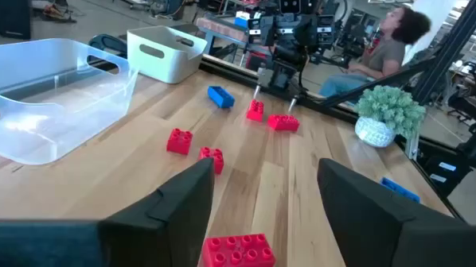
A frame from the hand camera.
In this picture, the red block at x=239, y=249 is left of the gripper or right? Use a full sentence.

The red block at x=239, y=249 is positioned to the gripper's left.

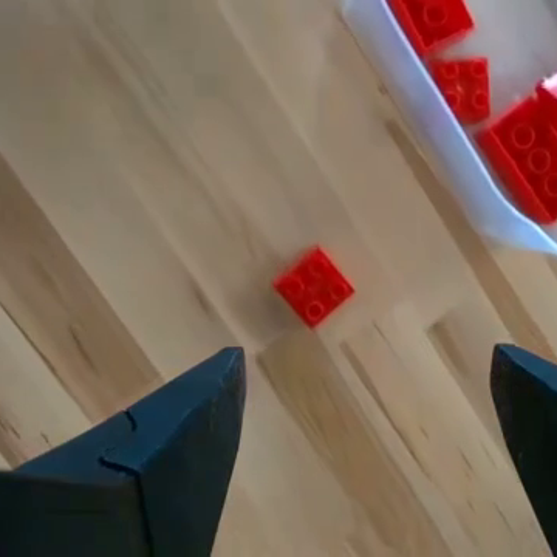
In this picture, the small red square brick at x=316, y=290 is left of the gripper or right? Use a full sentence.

The small red square brick at x=316, y=290 is positioned to the gripper's left.

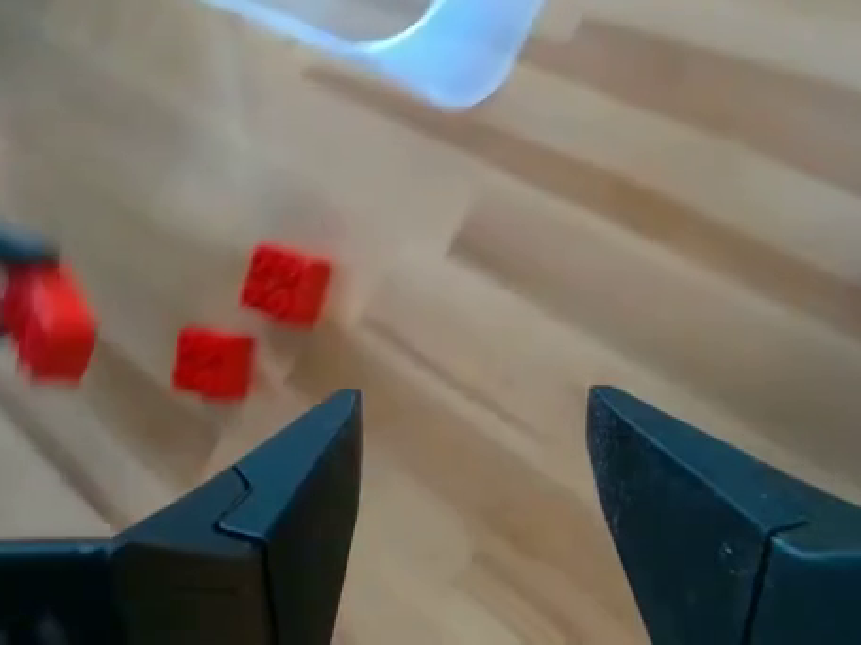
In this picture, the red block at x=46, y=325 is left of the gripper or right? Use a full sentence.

The red block at x=46, y=325 is positioned to the gripper's left.

